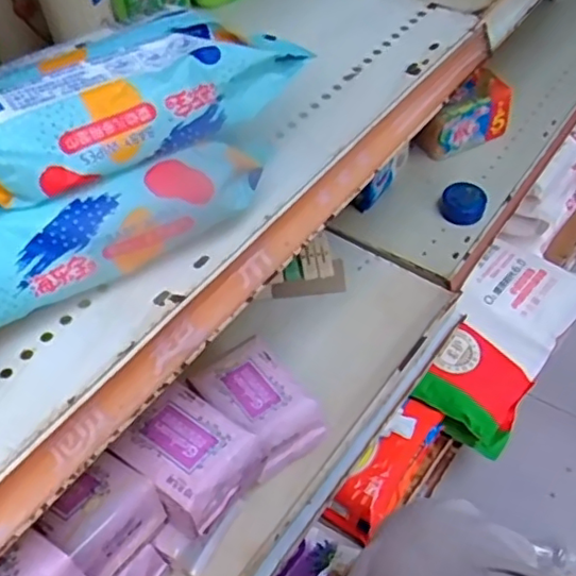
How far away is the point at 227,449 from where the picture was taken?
471mm

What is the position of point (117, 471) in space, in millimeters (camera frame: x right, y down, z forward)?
(-120, 130, 458)

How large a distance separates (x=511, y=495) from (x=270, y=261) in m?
0.800

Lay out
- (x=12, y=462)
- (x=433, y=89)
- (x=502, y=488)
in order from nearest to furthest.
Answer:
(x=12, y=462)
(x=433, y=89)
(x=502, y=488)

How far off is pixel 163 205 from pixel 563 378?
132.3 cm

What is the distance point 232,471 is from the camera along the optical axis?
1.531 feet

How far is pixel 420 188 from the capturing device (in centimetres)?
81.8

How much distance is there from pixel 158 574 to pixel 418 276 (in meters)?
0.422

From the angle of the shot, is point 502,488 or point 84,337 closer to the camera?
point 84,337

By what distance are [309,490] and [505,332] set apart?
21.76 inches

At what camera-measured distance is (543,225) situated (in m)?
1.087

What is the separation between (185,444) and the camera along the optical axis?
0.474 metres

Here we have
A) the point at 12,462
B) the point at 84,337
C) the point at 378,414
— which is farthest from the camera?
the point at 378,414

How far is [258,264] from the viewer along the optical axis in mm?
376

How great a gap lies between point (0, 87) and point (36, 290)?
0.294 feet

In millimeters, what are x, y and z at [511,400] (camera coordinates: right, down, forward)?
(335, 167, 933)

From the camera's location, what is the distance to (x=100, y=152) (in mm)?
304

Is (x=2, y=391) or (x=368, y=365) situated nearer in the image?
(x=2, y=391)

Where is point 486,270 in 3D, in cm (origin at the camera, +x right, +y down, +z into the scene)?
(32.5, -2.8, 104.4)

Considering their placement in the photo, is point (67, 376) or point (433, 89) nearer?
point (67, 376)

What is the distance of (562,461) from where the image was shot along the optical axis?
102.3cm

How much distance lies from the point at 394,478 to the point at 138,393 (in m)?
0.603

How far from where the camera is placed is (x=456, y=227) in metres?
0.779
